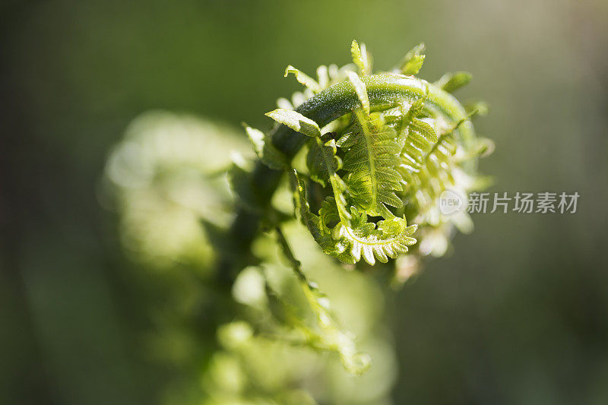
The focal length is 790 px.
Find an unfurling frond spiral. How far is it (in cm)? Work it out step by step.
Pixel: (375, 155)
Edge pixels: (248, 130), (473, 180)
Size in pixels = √((473 - 248)² + (180 - 130)²) = 230 px
True size ≈ 3.8 cm
Depth = focal length × true size / size in pixels = 790 × 3.8 / 230 = 13.1 cm
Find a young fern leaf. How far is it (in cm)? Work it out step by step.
Pixel: (324, 319)
Edge pixels: (276, 229), (358, 374)
Size in pixels = √((358 - 276)² + (374 - 229)²) = 167 px
True size ≈ 3.0 cm
Depth = focal length × true size / size in pixels = 790 × 3.0 / 167 = 14.2 cm
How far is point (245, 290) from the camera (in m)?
0.178
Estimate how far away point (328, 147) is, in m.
0.131
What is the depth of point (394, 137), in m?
0.128
